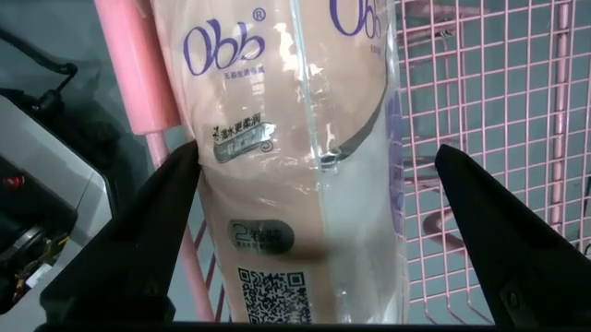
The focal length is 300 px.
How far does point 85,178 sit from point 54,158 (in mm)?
65

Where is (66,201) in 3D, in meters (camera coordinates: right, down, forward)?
(-0.431, 0.067, 0.581)

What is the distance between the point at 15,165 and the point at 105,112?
0.242 meters

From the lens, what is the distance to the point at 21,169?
0.566 metres

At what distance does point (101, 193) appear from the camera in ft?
1.892

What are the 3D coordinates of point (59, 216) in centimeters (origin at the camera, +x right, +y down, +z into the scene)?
(-45.0, 9.7, 59.1)

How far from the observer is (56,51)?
721 millimetres

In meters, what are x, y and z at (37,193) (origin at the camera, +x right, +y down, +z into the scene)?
(-0.482, 0.051, 0.578)

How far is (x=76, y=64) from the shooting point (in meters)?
0.730

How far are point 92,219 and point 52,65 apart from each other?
0.402 metres

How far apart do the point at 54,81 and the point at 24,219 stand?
325 mm

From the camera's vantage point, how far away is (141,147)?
2.572 feet

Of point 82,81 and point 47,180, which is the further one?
point 82,81

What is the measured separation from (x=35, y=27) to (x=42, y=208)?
0.438 metres

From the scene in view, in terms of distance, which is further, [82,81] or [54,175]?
[82,81]

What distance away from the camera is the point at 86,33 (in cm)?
71.7

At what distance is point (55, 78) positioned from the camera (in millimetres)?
717

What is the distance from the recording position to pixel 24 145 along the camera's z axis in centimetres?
55.5

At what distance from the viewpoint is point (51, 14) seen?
0.702m

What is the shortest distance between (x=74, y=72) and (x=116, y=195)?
270 millimetres
